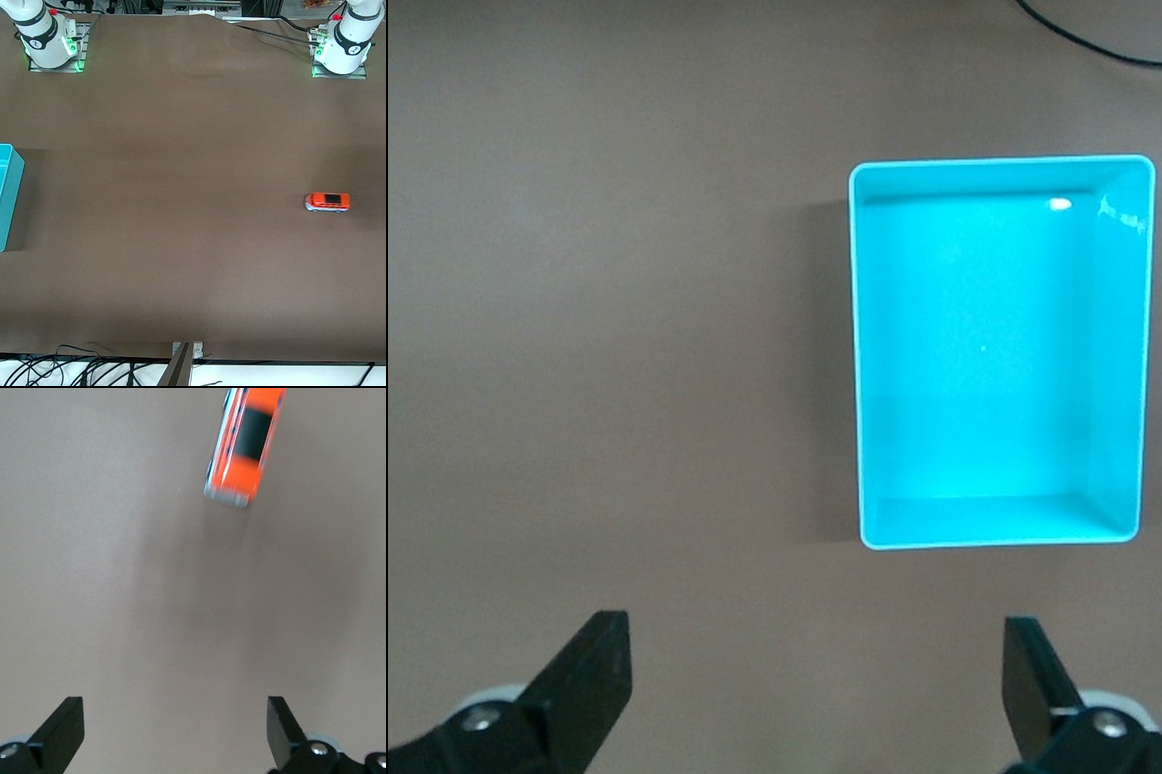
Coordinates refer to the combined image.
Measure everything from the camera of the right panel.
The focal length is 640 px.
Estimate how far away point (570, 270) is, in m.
0.611
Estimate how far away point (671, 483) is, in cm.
64.6
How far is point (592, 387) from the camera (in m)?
0.630
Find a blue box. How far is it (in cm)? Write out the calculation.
Location: (1001, 522)
Endpoints: (1001, 158), (1012, 544)
Size in the image = sqrt((1012 - 1001)^2 + (544 - 158)^2) = 386 px
True size ≈ 31.8 cm
Distance = focal length * true size / size in the image = 640 * 31.8 / 386 = 52.7 cm
